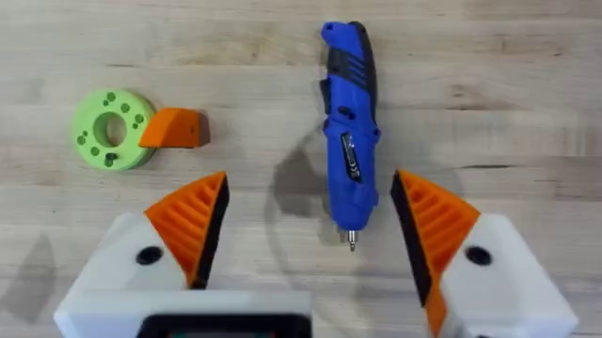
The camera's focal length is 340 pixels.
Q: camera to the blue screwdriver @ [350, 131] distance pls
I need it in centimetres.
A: About 32.3 centimetres
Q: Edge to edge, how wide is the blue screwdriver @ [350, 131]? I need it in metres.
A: About 0.053 metres
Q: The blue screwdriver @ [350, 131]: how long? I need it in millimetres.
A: About 199 millimetres
